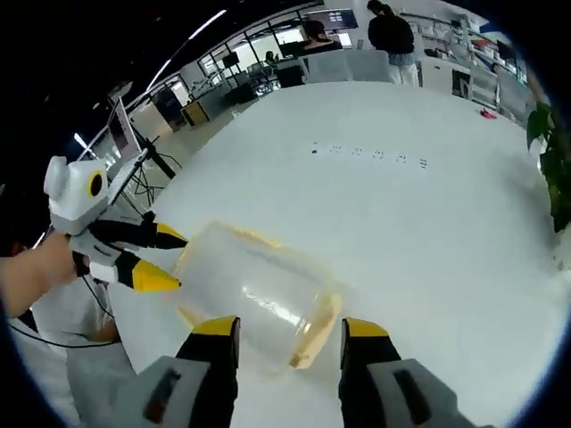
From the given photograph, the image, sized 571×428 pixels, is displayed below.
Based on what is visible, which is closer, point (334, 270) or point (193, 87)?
point (334, 270)

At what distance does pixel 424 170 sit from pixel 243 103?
4795 millimetres

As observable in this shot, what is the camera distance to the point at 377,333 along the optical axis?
7.9 centimetres

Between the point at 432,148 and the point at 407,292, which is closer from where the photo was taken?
the point at 407,292

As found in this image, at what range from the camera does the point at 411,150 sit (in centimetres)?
26.4

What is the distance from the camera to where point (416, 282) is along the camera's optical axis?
164mm

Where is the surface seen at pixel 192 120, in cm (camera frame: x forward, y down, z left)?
(410.0, -297.1, 265.0)

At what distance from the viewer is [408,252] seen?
18.5 centimetres

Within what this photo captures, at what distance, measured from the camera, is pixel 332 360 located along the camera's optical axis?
6.00 inches

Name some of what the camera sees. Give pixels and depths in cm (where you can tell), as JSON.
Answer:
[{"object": "stand", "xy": [161, 162], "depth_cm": 67.5}, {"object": "container", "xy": [254, 290], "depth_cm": 22.7}, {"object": "yellow latch", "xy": [308, 334]}]

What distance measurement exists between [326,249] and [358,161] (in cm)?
16.9

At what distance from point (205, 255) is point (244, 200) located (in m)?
0.120

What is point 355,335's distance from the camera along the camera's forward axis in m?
0.081

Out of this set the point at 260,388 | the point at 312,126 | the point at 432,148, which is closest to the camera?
the point at 260,388

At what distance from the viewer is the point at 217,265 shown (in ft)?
0.887

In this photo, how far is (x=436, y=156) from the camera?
0.779 feet

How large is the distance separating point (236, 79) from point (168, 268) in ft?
17.511

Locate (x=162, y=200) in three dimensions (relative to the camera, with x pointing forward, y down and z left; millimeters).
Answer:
(490, -86, 391)
